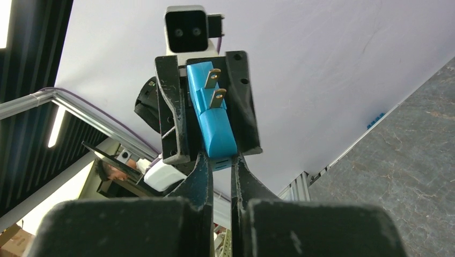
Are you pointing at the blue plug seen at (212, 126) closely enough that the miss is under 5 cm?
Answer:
yes
